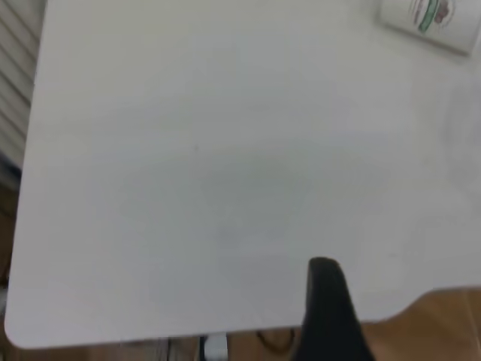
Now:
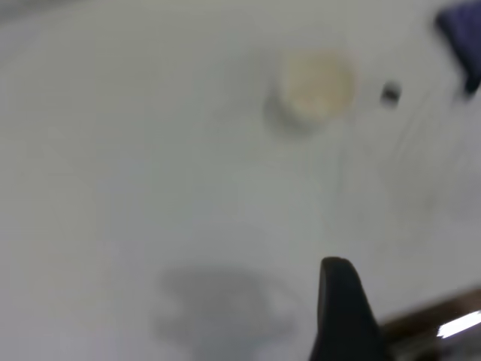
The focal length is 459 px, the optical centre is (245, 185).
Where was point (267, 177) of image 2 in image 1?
[365, 104]
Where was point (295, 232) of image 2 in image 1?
[384, 164]
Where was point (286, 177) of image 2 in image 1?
[386, 109]
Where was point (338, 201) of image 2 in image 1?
[442, 144]
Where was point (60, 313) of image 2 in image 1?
[112, 185]
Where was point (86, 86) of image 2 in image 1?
out of view
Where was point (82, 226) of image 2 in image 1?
[160, 110]
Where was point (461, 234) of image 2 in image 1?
out of view
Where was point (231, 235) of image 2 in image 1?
[310, 152]
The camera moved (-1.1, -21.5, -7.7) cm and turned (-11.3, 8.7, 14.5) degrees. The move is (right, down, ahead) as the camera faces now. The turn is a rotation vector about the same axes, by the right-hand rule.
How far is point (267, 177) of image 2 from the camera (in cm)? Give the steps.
Same point in image 1: (365, 104)
Lens distortion: small
Without the rotation = (365, 104) rotated by (11.3, -8.7, -14.5) degrees = (262, -10)
Disparity in y = -10 - 177 = -187 px
Pixels from centre = -10 - 185 = -195 px
Depth = (focal length × move down - pixels from centre × move ahead) / disparity = (459 × (-21.5) - (-195) × (-7.7)) / (-187) = (-9868.5 - 1501.5) / (-187) = -11370 / (-187) = 60.8 cm
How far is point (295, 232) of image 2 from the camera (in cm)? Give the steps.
Same point in image 1: (384, 164)
Lens distortion: small
Without the rotation = (384, 164) rotated by (11.3, -8.7, -14.5) degrees = (294, 48)
Disparity in y = 48 - 232 = -184 px
Pixels from centre = 48 - 185 = -137 px
Depth = (focal length × move down - pixels from centre × move ahead) / disparity = (459 × (-21.5) - (-137) × (-7.7)) / (-184) = (-9868.5 - 1054.9) / (-184) = -10923.4 / (-184) = 59.4 cm
